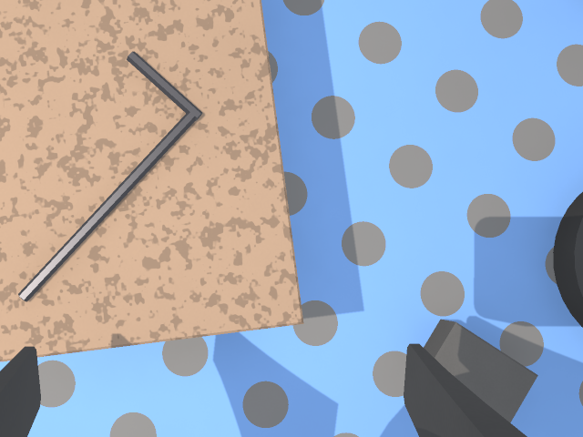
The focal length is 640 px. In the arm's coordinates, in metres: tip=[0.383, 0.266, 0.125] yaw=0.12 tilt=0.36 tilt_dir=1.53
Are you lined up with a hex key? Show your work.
Hex key: pixel (128, 180)
Spot straight below the gripper: (202, 325)
Gap right in the image ≈ -0.027 m
Gap up in the image ≈ 0.056 m
Image right, in the arm's axes = (cos(yaw), sin(yaw)) = (cos(0.12), sin(0.12)) = (0.993, 0.120)
Image up, in the arm's axes = (-sin(yaw), cos(yaw)) = (-0.120, 0.993)
Move = gap right × image right + gap up × image up = -0.027 × (0.993, 0.120) + 0.056 × (-0.120, 0.993) = (-0.034, 0.052) m
Goal = tip + move = (0.383, 0.266) + (-0.034, 0.052) = (0.349, 0.318) m
Length of the move = √((-0.034)² + 0.052²) = 0.062 m
Lined up (within 0.02 m)? 0.062 ≥ 0.02, so no
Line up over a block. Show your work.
Block: pixel (481, 367)
Spot straight below the gripper: (202, 325)
Gap right in the image ≈ 0.125 m
Gap up in the image ≈ -0.018 m
Image right, in the arm's axes = (cos(yaw), sin(yaw)) = (cos(0.12), sin(0.12)) = (0.993, 0.120)
Image up, in the arm's axes = (-sin(yaw), cos(yaw)) = (-0.120, 0.993)
Move = gap right × image right + gap up × image up = 0.125 × (0.993, 0.120) + (-0.018) × (-0.120, 0.993) = (0.126, -0.003) m
Goal = tip + move = (0.383, 0.266) + (0.126, -0.003) = (0.509, 0.263) m
Length of the move = √(0.126² + (-0.003)²) = 0.126 m
Lined up already (within 0.02 m)? 0.126 ≥ 0.02, so no
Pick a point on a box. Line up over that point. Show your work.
Box: pixel (92, 135)
Spot straight below the gripper: (202, 325)
Gap right in the image ≈ -0.039 m
Gap up in the image ≈ 0.071 m
Image right, in the arm's axes = (cos(yaw), sin(yaw)) = (cos(0.12), sin(0.12)) = (0.993, 0.120)
Image up, in the arm's axes = (-sin(yaw), cos(yaw)) = (-0.120, 0.993)
Move = gap right × image right + gap up × image up = -0.039 × (0.993, 0.120) + 0.071 × (-0.120, 0.993) = (-0.047, 0.066) m
Goal = tip + move = (0.383, 0.266) + (-0.047, 0.066) = (0.336, 0.332) m
Length of the move = √((-0.047)² + 0.066²) = 0.081 m
Lined up already (within 0.02 m)? 0.081 ≥ 0.02, so no
